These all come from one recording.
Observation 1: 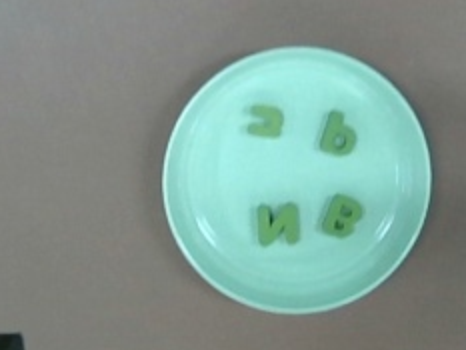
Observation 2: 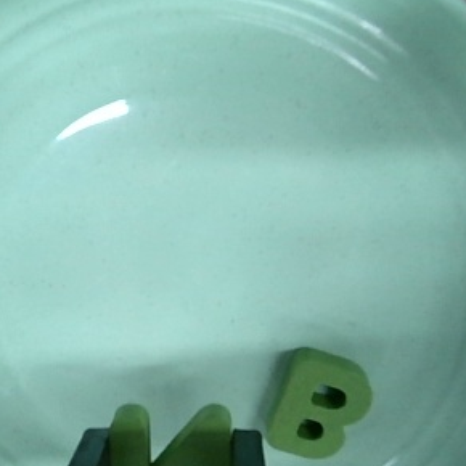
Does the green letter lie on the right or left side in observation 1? right
